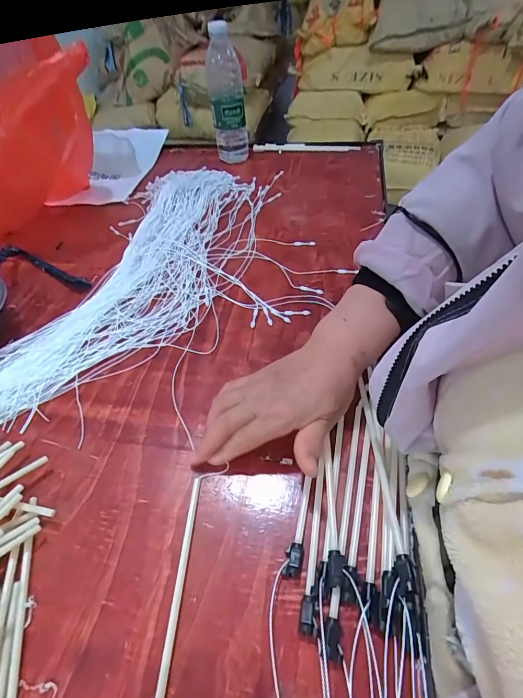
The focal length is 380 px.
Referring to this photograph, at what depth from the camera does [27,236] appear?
65.8 centimetres

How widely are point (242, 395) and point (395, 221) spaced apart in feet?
0.692

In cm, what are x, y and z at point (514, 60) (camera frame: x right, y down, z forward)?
(117.4, -133.7, 175.6)

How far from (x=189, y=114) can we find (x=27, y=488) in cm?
269.2

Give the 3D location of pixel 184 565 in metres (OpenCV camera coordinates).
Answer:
(-0.061, 0.172, 0.299)

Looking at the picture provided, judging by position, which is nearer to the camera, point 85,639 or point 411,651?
point 411,651

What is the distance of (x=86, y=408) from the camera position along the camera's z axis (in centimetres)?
40.6

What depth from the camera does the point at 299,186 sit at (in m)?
0.697

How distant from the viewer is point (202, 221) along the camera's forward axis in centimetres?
63.8

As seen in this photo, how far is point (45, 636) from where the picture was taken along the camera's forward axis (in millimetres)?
277

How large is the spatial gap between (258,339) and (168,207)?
0.348 metres

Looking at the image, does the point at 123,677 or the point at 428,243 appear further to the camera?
the point at 428,243

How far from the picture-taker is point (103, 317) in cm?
48.3

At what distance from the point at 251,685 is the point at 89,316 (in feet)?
1.357

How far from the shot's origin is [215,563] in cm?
29.9

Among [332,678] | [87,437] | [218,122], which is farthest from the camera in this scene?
[218,122]

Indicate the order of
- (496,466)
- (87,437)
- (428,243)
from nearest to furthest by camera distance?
(496,466) < (428,243) < (87,437)

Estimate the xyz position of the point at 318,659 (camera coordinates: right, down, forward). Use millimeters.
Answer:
(38, 209, 255)

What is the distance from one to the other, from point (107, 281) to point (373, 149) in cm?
58.2

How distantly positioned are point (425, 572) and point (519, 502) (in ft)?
0.391

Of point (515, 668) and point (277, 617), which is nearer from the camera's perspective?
point (515, 668)

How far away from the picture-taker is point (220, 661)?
25.9 centimetres

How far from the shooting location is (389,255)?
33.4 centimetres
